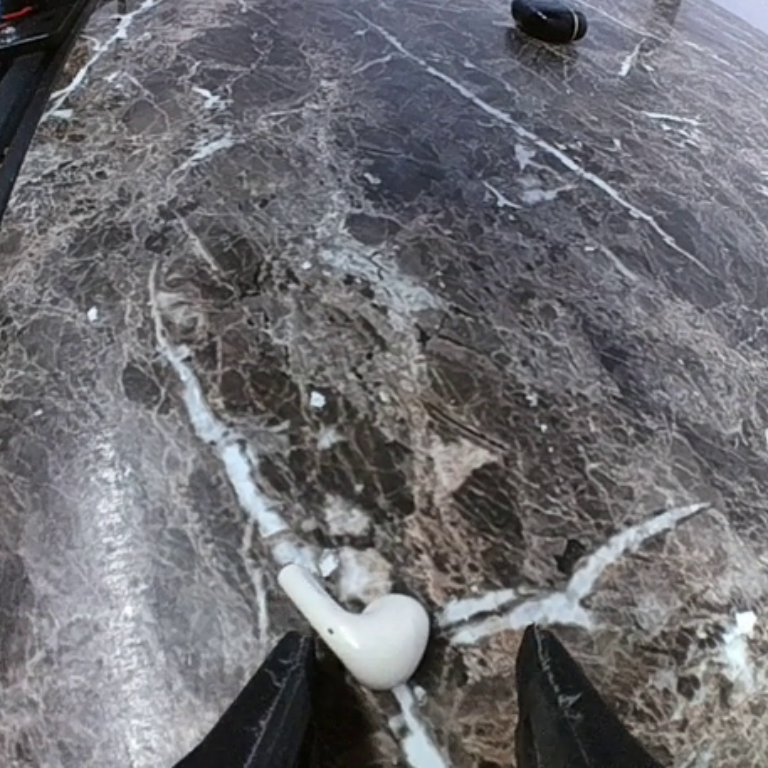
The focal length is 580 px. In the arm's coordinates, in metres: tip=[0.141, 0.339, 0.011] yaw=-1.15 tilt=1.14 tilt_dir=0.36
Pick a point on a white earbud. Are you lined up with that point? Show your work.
White earbud: at (382, 642)
Where the gripper would land if it went straight down: (417, 658)
Gap right in the image: about -0.007 m
Gap up in the image: about 0.002 m
Image right, in the arm's axes = (cos(yaw), sin(yaw)) = (cos(-1.15), sin(-1.15)) = (0.408, -0.913)
Image up, in the arm's axes = (-sin(yaw), cos(yaw)) = (0.913, 0.408)
Move = gap right * image right + gap up * image up = -0.007 * (0.408, -0.913) + 0.002 * (0.913, 0.408) = (-0.001, 0.007) m
Goal = tip + move = (0.141, 0.339) + (-0.001, 0.007) = (0.140, 0.346) m
Distance to move = sqrt((-0.001)^2 + 0.007^2) = 0.007 m
Lined up (within 0.02 m)? 0.007 < 0.02, so yes
